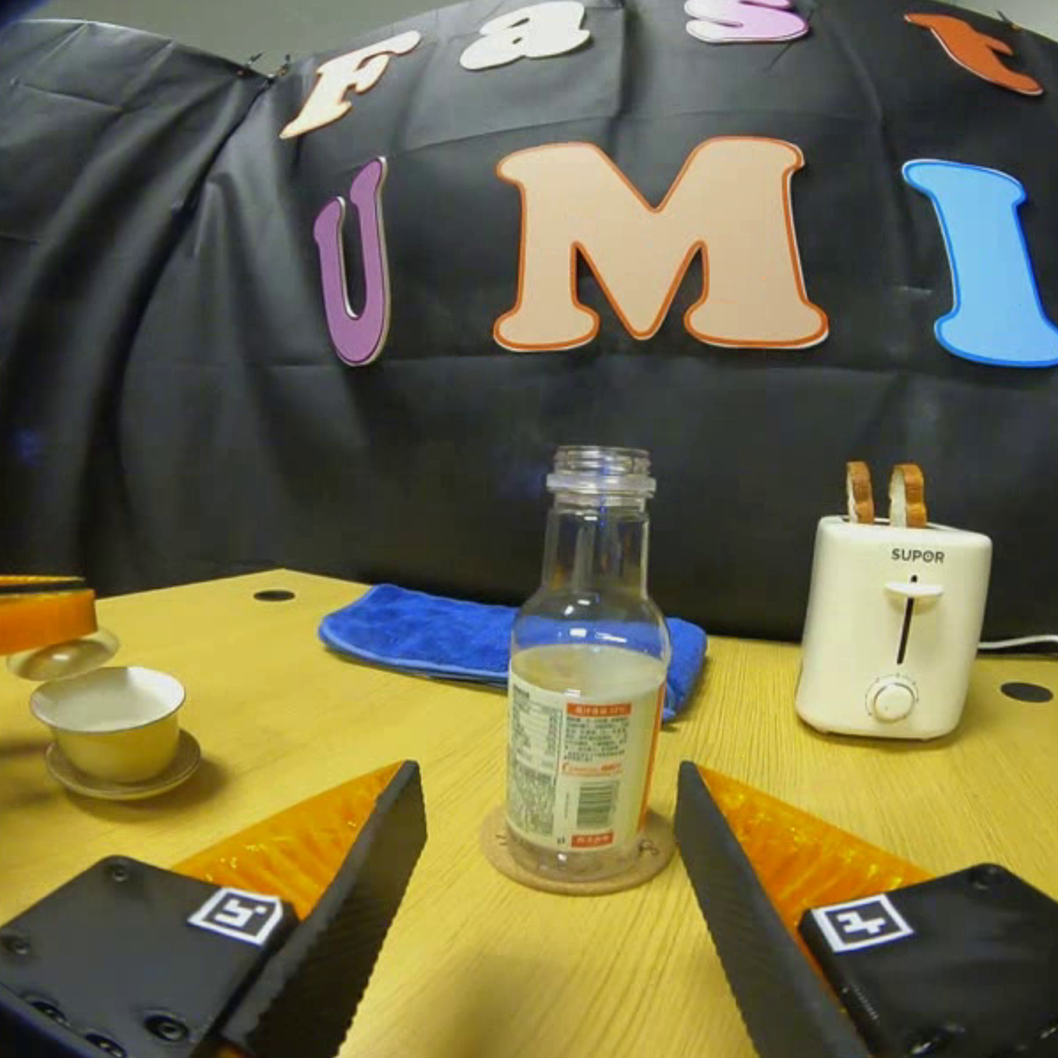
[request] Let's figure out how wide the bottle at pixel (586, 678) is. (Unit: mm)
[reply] 53 millimetres.
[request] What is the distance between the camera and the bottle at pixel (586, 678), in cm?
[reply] 17.6 centimetres.
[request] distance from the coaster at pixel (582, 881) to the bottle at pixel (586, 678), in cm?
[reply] 10.7 centimetres.
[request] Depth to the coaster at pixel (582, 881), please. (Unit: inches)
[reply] 7.4 inches.
